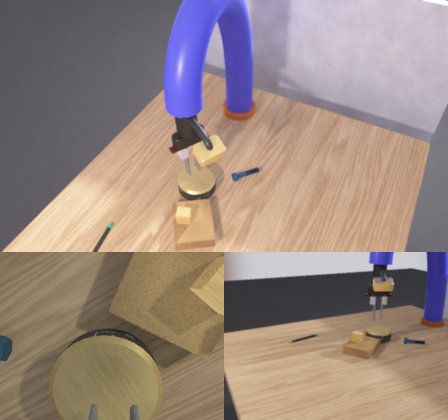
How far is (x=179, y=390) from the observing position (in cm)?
20.0

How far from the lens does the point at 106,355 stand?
160mm

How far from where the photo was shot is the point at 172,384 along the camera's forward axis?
200mm

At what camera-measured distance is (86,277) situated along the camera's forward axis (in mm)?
184

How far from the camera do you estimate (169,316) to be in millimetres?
161

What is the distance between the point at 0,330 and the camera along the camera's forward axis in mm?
196

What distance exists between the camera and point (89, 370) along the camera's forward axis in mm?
163

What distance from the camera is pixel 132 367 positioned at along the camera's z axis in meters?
0.161
